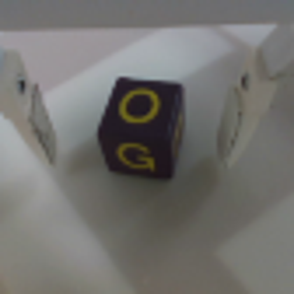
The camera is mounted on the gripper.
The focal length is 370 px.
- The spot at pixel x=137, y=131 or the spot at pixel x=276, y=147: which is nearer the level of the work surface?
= spot at pixel x=276, y=147
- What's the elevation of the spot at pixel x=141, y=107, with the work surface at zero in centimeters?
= 3.5
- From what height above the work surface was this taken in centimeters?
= 16.4
